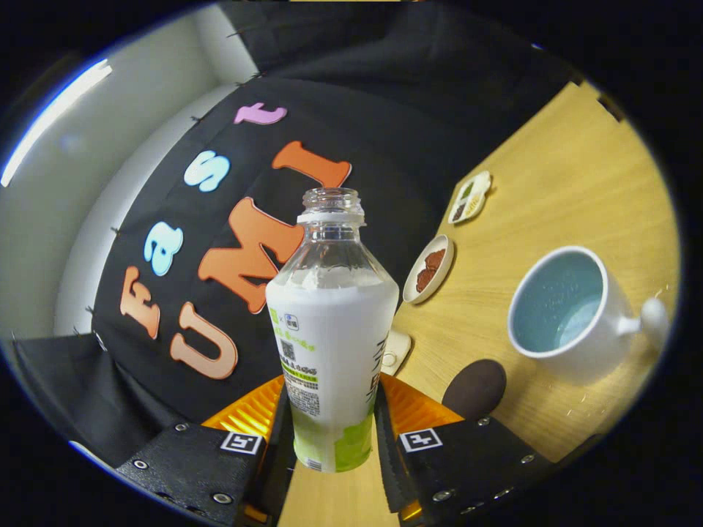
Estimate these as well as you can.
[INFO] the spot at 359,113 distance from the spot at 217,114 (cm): 75.3
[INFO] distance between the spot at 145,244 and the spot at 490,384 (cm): 116.0
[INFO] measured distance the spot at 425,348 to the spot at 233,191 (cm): 80.3
